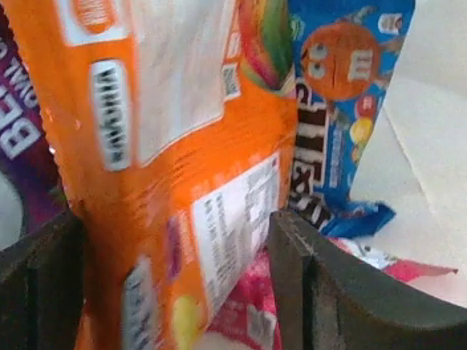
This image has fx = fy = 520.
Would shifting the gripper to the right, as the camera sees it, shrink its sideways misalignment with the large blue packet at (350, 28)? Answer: Yes.
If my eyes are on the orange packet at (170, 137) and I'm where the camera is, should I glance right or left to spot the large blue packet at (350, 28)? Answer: Right.
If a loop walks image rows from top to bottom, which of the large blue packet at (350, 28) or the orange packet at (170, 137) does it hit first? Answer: The large blue packet.
